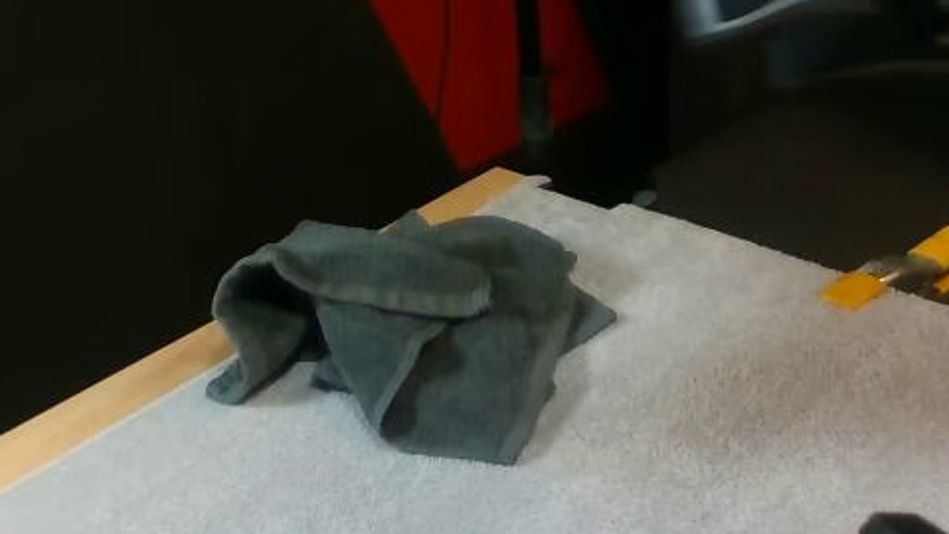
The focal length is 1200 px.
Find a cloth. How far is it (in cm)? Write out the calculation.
Pixel: (447, 323)
Opposite edges: (214, 303), (566, 349)
Apparent size = sqrt((566 - 214)^2 + (349 - 303)^2) = 355 px
Real size ≈ 21.7 cm
Depth = focal length * real size / apparent size = 1200 * 21.7 / 355 = 73.4 cm
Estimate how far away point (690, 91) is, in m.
1.81
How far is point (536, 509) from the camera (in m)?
0.63
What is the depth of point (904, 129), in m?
1.50
